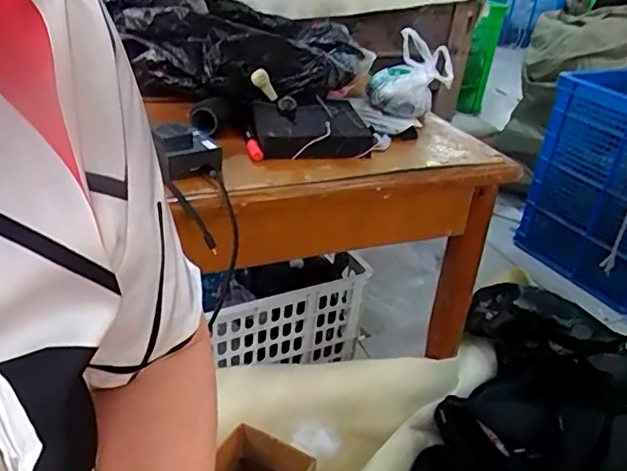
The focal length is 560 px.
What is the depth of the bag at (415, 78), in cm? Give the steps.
Opposite edges: (444, 45), (396, 117)
Actual size ≈ 13.9 cm
Size in the image = √((444 − 396)² + (117 − 45)²) = 87 px
Distance = focal length × actual size / size in the image = 560 × 13.9 / 87 = 89.5 cm
